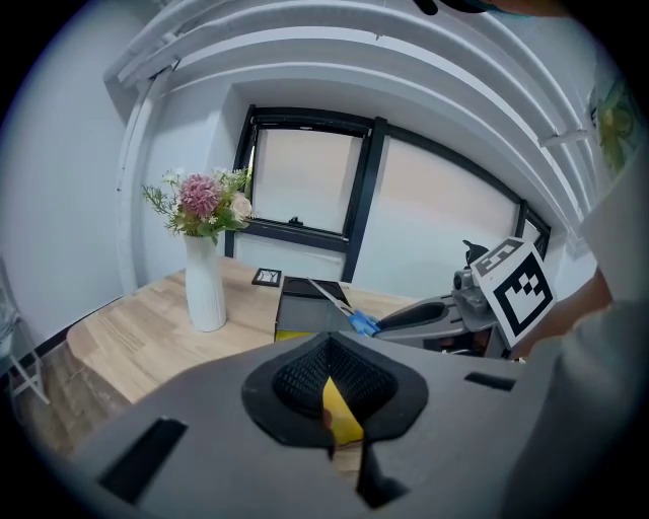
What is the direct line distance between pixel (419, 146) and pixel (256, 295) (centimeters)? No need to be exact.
135 cm
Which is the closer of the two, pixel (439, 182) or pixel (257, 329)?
pixel (257, 329)
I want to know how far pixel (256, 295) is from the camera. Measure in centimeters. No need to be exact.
51 cm
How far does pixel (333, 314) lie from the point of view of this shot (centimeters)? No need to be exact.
40 cm
